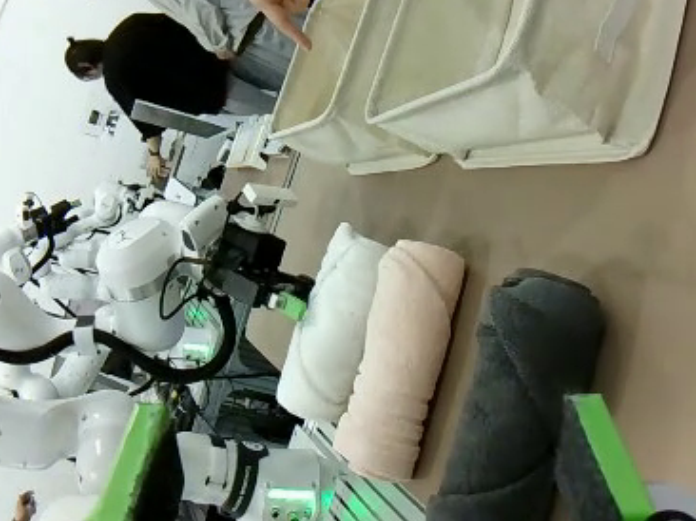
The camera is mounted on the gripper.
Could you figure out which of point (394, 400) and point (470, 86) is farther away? Point (394, 400).
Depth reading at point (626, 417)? 40.4cm.
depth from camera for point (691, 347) 37.3cm.
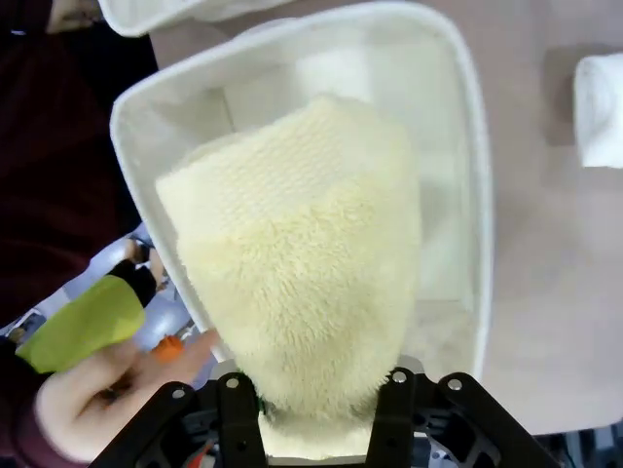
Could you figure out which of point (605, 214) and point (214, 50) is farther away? Point (605, 214).
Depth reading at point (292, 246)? 9.5cm.
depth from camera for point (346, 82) 27.2cm.
